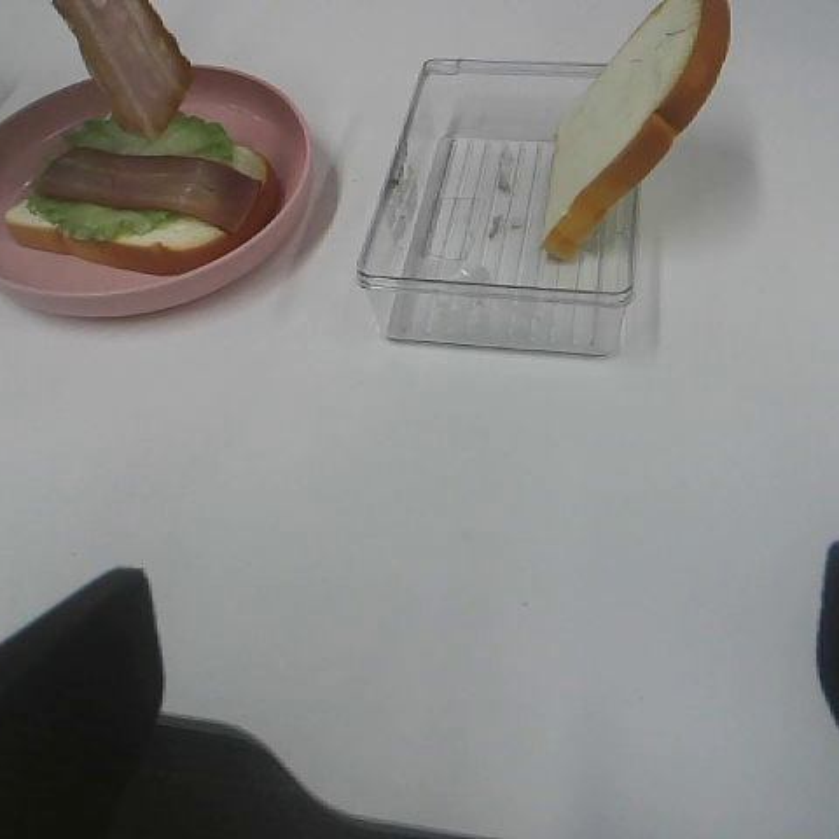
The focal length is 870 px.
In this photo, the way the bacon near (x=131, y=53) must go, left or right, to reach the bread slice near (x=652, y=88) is right.
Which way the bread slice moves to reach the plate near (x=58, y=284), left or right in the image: left.
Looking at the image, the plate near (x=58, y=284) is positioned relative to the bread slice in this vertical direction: down.
